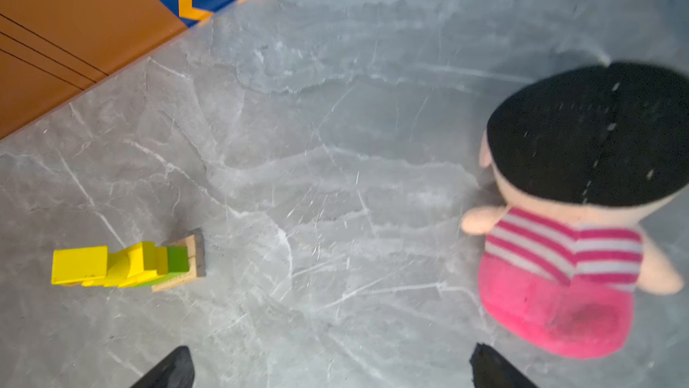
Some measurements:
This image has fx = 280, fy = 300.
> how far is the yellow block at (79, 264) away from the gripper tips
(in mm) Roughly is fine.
about 280 mm
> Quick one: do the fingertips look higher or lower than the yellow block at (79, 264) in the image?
lower
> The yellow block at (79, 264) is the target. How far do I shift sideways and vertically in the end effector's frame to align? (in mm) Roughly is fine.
left 227 mm, then down 78 mm
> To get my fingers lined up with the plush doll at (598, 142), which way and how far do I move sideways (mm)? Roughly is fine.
right 152 mm
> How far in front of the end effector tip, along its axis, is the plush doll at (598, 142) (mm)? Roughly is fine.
about 93 mm
